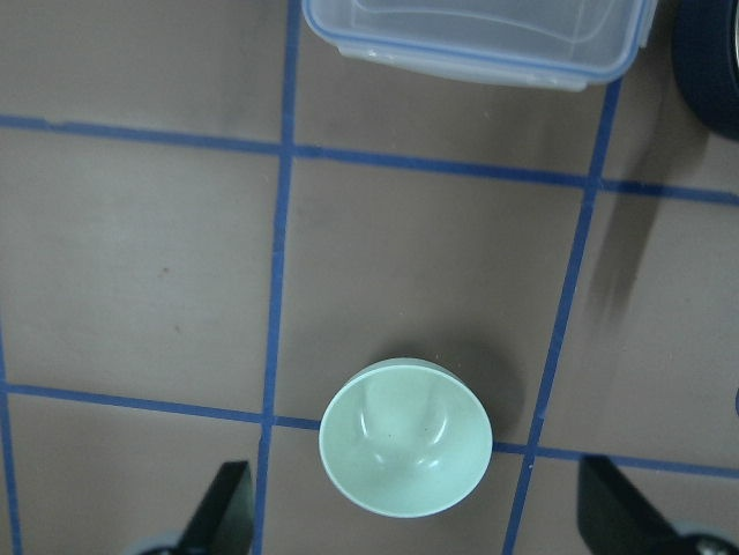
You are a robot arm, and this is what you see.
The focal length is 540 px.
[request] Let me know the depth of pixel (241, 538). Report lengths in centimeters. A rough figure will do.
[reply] The camera is 13 centimeters from pixel (241, 538).
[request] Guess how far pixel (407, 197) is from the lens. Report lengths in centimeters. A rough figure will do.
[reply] Pixel (407, 197) sits about 42 centimeters away.
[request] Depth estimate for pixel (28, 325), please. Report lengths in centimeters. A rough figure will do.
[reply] 47 centimeters, roughly.
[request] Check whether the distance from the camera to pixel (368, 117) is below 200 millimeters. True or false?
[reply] False.
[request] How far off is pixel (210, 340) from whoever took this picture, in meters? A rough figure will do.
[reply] Maybe 0.46 meters.
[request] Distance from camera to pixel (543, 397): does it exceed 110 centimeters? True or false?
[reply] False.
